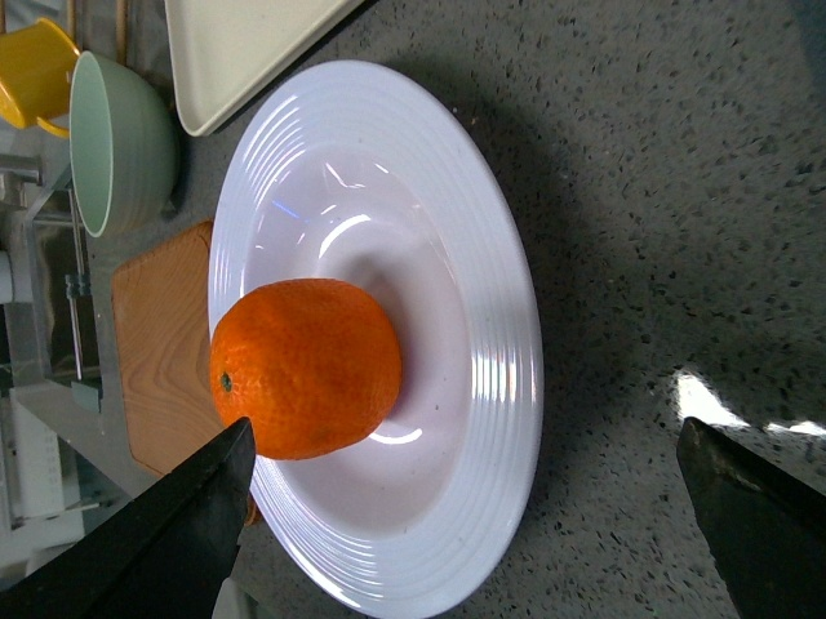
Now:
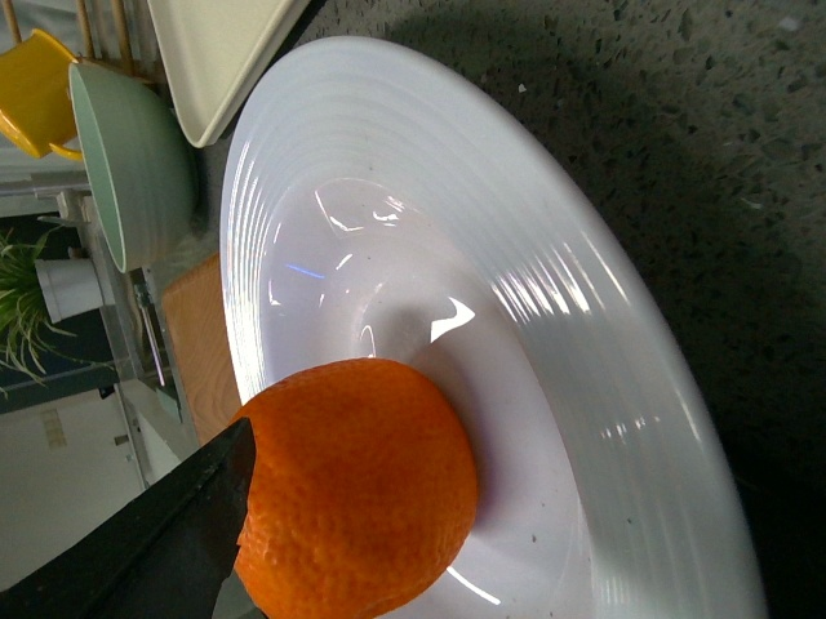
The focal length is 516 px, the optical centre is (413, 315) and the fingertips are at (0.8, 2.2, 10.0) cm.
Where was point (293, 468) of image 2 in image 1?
[285, 323]
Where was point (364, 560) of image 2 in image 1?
[325, 388]
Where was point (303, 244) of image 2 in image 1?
[298, 193]
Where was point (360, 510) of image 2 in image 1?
[326, 356]
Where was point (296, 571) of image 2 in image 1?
[279, 390]
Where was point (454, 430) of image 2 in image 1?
[392, 327]
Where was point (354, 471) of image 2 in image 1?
[324, 332]
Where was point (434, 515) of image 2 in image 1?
[372, 373]
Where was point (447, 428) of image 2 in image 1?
[387, 324]
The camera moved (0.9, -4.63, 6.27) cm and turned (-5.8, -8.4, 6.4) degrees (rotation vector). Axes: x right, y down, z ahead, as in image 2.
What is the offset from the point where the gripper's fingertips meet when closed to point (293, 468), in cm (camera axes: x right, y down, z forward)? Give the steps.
In image 1: (285, 323)
Lens distortion: small
With the camera's turn undone = (285, 323) rotated by (5.8, 8.4, -6.4) degrees = (361, 281)
Shift in y = 281 - 468 = -187 px
Pixels from centre = 281 - 315 = -34 px
Depth = (focal length × move down - pixels from centre × move ahead) / shift = (516 × (-4.63) - (-34) × 6.27) / (-187) = (-2389.08 - (-213.18)) / (-187) = -2175.9 / (-187) = 11.6 cm
Right of the camera = (x - centre x) × depth / focal length = (293 - 413) × 11.6 / 516 = -2.7 cm
Down from the camera = (y - centre y) × depth / focal length = (468 - 315) × 11.6 / 516 = 3.4 cm
From the fingertips = (right, down, depth) - fingertips = (-2.7, 3.4, 11.6) - (0.8, 2.2, 10.0) = (-3.5, 1.2, 1.6) cm
Is that point where the fingertips would close? no
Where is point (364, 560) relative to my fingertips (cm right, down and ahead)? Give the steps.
In image 1: (325, 388)
Lens distortion: small
With the camera's turn undone = (325, 388) rotated by (5.8, 8.4, -6.4) degrees = (407, 340)
Shift in y = 340 - 560 = -220 px
Pixels from centre = 340 - 315 = 25 px
Depth = (focal length × move down - pixels from centre × move ahead) / shift = (516 × (-4.63) - 25 × 6.27) / (-220) = (-2389.08 - 156.75) / (-220) = -2545.83 / (-220) = 11.6 cm
Right of the camera = (x - centre x) × depth / focal length = (364 - 413) × 11.6 / 516 = -1.1 cm
Down from the camera = (y - centre y) × depth / focal length = (560 - 315) × 11.6 / 516 = 5.5 cm
From the fingertips = (right, down, depth) - fingertips = (-1.1, 5.5, 11.6) - (0.8, 2.2, 10.0) = (-1.9, 3.3, 1.6) cm
Is that point where the fingertips would close? no
